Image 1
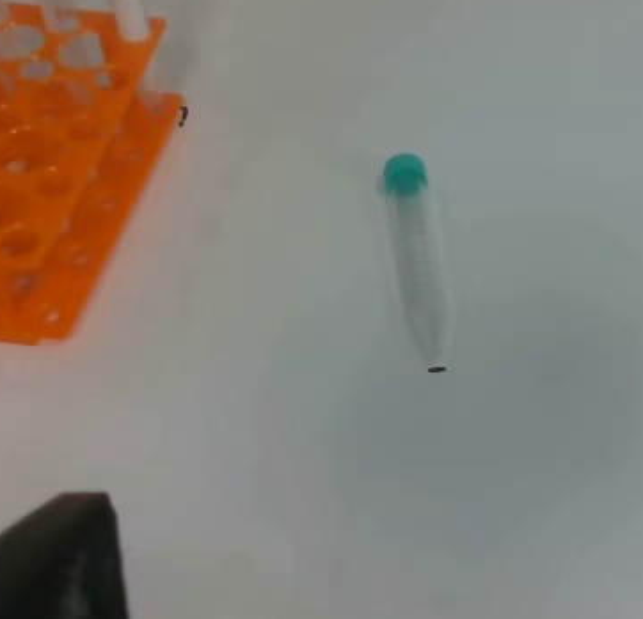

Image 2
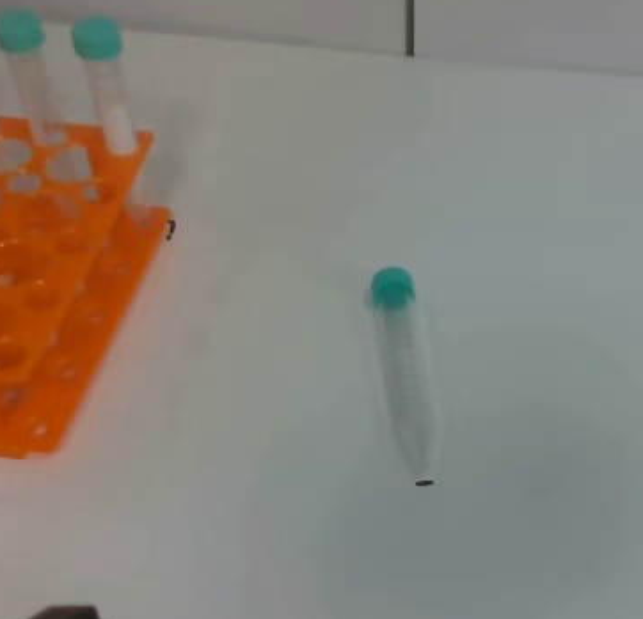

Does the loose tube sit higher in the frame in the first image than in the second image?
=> yes
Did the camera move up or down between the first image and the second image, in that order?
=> up
